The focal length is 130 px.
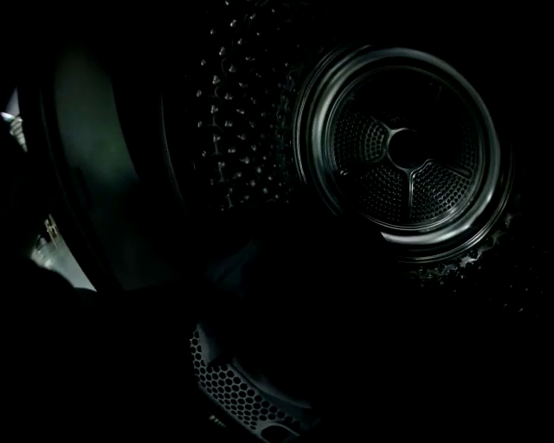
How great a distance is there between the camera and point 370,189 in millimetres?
311

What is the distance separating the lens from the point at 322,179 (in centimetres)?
33.9

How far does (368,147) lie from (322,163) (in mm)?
126

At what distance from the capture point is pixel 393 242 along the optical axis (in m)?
0.27

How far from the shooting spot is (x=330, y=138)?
30.1cm

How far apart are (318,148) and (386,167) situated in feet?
0.60

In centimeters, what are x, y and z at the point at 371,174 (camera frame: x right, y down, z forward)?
(25.3, -11.7, 29.3)

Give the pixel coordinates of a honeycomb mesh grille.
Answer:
[233,381]

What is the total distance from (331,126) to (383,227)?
302 mm

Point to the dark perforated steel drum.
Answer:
[407, 163]

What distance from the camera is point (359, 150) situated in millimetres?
279

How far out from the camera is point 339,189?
0.35 meters

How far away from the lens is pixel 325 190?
0.35 meters

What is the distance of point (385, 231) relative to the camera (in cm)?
29.1

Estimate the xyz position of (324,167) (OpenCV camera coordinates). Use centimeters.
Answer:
(12.8, -13.8, 33.0)
